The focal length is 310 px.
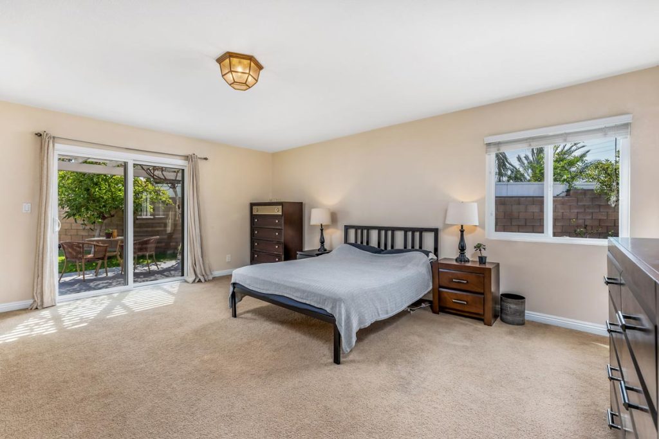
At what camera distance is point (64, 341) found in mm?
2873

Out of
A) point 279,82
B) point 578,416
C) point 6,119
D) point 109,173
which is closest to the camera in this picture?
point 578,416

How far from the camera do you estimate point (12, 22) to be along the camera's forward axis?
7.12 ft

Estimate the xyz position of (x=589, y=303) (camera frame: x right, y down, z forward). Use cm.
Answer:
(260, 84, 309)

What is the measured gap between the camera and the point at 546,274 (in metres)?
3.35

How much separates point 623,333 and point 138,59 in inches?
143

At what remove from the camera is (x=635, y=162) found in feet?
9.43

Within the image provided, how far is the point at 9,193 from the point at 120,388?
10.8 ft

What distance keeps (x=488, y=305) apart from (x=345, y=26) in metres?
2.97

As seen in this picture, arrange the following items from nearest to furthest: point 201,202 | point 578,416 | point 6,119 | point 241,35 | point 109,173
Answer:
point 578,416, point 241,35, point 6,119, point 109,173, point 201,202

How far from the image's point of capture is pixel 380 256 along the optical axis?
4.18 meters

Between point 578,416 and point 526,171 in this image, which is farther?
point 526,171

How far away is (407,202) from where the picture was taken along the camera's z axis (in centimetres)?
444

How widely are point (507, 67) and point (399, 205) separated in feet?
7.12

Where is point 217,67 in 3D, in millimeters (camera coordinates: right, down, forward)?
(-1036, -1401, 2846)

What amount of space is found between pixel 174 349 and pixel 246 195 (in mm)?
3865

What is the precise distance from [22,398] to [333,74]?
3414 millimetres

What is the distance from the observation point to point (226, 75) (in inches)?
107

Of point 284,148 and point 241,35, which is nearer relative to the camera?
point 241,35

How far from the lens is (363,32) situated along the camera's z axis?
2.30 meters

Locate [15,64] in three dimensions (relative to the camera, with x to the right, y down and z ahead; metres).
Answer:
(-2.82, -1.39, 2.77)

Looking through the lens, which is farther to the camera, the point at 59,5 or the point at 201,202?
the point at 201,202

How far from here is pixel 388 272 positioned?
3387 mm
